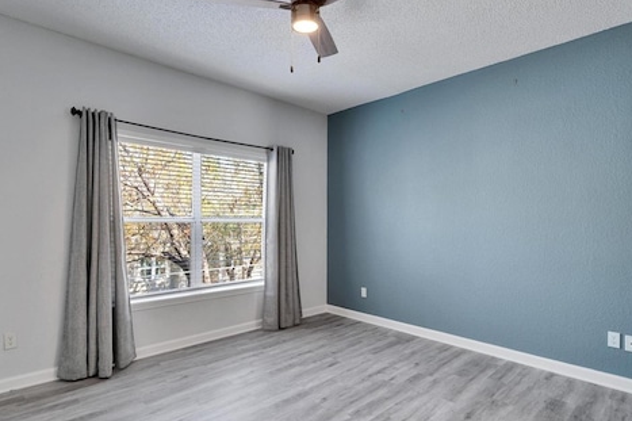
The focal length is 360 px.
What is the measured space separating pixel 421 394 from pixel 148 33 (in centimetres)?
353

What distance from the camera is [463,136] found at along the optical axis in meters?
3.70

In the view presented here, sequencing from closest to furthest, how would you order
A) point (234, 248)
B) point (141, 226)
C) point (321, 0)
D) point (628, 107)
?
point (321, 0) → point (628, 107) → point (141, 226) → point (234, 248)

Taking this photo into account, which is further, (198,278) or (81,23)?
(198,278)

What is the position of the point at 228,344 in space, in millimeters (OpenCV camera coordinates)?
(-911, 1396, 3718)

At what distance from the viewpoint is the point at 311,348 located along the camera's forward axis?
3587 mm

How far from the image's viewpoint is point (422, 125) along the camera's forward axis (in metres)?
4.05

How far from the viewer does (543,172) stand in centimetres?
315

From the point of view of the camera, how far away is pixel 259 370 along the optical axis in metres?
3.07

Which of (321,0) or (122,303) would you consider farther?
(122,303)

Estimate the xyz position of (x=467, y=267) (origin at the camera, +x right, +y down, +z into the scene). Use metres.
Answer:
(1.55, 0.59, 3.63)

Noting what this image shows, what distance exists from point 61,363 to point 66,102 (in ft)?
6.93

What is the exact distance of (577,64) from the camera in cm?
299

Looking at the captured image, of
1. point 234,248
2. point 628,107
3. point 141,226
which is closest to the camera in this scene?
point 628,107

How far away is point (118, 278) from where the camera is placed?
312 centimetres

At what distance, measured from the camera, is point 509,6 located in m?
2.54

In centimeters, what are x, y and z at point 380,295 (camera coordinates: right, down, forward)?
(80, 106, 440)

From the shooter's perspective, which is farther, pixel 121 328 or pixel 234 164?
pixel 234 164

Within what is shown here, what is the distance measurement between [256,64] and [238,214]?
1.64 m

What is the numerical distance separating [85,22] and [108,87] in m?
0.56

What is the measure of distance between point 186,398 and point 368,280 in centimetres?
258

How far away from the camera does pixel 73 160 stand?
121 inches

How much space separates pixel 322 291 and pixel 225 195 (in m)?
1.97
